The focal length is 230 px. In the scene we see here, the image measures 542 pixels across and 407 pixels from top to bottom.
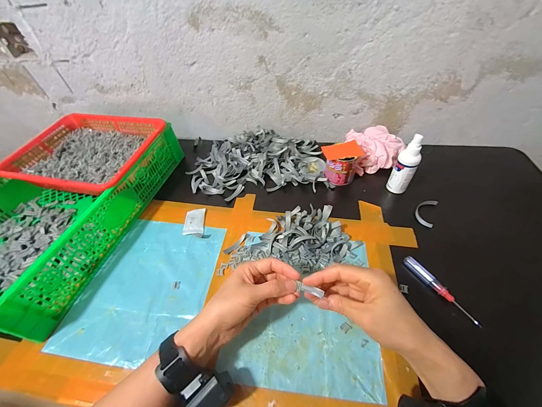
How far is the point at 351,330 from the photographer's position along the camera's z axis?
33.5cm

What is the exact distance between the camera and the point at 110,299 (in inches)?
15.17

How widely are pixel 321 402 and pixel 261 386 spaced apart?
7.6 centimetres

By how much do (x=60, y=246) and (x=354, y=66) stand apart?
63.1 centimetres

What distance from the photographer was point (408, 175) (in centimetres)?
46.2

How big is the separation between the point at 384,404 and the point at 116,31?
82.7 cm

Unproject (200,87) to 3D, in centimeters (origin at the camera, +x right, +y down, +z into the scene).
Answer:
(-17.5, -29.2, 58.2)

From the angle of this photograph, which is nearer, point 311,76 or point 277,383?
point 277,383

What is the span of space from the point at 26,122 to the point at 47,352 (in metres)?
0.812

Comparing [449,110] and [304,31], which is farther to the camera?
[449,110]

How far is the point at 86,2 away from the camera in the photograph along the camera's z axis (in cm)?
48.6

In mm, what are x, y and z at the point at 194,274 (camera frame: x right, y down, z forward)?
(-134, 123, 407)

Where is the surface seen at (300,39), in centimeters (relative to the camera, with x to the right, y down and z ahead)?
(6.0, -33.8, 47.8)

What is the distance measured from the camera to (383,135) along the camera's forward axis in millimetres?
551

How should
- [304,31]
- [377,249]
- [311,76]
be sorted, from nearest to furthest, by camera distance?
1. [377,249]
2. [304,31]
3. [311,76]

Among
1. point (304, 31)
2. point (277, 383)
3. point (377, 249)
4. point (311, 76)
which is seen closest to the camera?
point (277, 383)

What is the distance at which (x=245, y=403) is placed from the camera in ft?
0.953

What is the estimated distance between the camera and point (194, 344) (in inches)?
10.60

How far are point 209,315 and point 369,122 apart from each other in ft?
1.834

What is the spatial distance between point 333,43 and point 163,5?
0.351 meters

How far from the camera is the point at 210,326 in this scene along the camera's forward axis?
10.74 inches

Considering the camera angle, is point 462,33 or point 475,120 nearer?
point 462,33

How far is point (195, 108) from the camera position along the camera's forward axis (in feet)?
2.054
